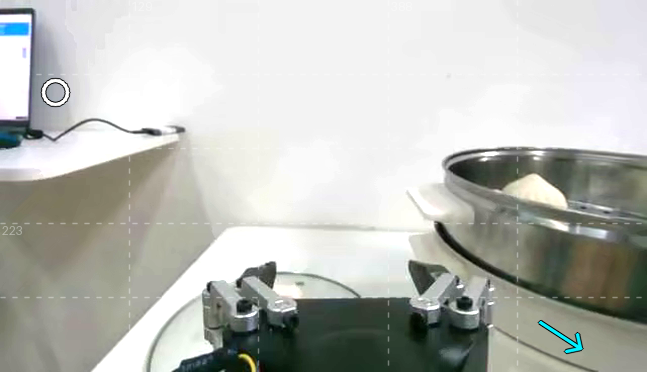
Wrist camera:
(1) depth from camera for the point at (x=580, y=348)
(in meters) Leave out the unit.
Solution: 0.250
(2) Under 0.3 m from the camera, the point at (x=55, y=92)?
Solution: No
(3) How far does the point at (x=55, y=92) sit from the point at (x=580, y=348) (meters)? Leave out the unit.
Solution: 0.974
